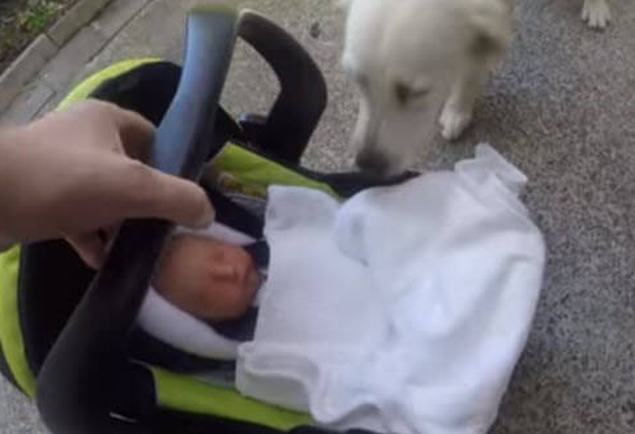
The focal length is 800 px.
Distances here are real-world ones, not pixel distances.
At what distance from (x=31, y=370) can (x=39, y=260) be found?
132 millimetres

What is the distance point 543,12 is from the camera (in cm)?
182

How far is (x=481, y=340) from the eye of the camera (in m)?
1.07

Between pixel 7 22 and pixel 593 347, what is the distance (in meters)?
1.65

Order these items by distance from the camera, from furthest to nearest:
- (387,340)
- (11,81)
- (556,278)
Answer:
(11,81) > (556,278) > (387,340)

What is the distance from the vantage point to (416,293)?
112cm

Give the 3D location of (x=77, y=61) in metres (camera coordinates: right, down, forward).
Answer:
(-0.59, -0.38, 1.95)

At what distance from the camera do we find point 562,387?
50.1 inches

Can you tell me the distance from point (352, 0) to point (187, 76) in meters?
0.44

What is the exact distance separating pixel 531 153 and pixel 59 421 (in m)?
1.06

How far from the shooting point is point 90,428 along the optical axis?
0.87 m

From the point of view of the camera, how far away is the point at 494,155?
4.14ft

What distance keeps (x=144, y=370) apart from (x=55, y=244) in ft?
0.65

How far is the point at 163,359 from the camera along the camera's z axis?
1.09m

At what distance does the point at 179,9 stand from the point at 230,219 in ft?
3.22

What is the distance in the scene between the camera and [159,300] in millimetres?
1071

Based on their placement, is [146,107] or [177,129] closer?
[177,129]

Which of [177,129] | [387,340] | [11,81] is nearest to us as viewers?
[177,129]

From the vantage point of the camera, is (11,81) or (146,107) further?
(11,81)

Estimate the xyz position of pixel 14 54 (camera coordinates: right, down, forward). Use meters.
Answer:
(-0.76, -0.41, 2.01)

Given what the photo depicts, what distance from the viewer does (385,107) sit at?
4.32 ft

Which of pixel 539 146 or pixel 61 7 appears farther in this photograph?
pixel 61 7

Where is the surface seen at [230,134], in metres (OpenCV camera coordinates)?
(-0.14, -0.13, 1.26)
